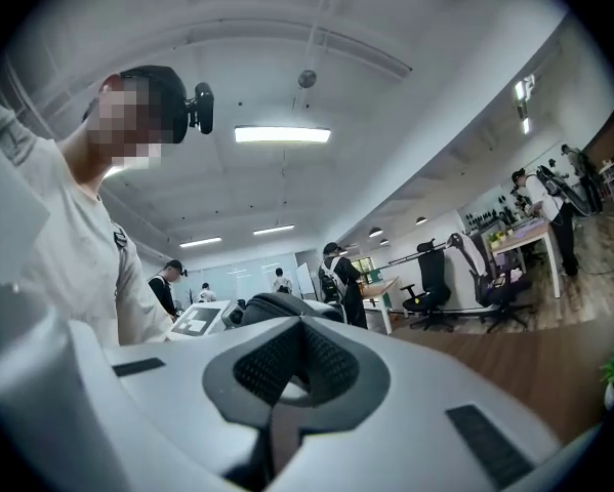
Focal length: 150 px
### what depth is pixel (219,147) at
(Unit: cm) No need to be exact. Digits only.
228

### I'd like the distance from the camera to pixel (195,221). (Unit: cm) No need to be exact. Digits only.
421

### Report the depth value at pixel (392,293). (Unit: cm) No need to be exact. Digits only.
272

